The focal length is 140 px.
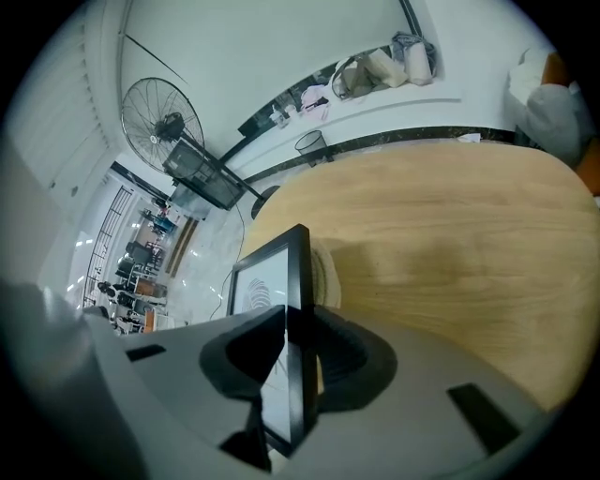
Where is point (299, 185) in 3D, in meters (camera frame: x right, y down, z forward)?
(0.006, -0.148, 0.391)

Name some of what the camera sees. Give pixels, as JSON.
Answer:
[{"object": "wooden table", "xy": [450, 234]}]

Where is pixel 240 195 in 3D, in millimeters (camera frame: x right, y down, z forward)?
(-796, -581, 1863)

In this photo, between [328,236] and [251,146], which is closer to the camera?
[328,236]

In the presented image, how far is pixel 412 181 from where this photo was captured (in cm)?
20.7

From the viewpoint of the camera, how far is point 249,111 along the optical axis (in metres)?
1.023

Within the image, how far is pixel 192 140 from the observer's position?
74.6 cm

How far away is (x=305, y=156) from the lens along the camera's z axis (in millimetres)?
1051

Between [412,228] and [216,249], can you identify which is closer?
[412,228]

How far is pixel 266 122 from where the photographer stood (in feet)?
3.829

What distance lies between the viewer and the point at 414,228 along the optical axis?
178 mm

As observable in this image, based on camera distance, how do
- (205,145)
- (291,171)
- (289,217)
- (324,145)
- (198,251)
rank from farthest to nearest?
(198,251), (205,145), (291,171), (324,145), (289,217)

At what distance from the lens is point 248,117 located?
108.9 centimetres

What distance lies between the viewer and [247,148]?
149.1cm

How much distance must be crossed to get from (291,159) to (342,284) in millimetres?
1368

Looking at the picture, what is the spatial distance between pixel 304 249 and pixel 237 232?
4.907ft

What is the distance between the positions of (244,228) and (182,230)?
250.1 cm

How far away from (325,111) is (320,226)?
97.1 centimetres
